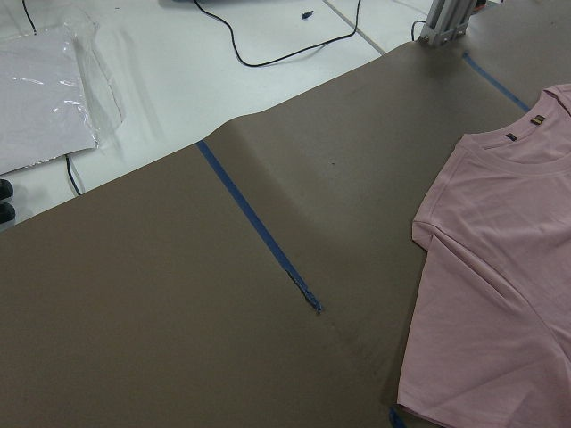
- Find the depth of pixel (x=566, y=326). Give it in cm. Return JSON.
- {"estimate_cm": 40.8}
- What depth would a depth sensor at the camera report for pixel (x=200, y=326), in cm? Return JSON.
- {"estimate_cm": 39.8}
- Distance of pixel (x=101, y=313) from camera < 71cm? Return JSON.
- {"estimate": true}
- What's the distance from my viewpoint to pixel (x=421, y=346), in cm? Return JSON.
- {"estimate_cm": 39.5}
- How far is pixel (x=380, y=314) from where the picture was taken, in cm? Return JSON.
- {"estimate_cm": 41.0}
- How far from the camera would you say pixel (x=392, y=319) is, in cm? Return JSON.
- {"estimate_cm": 40.8}
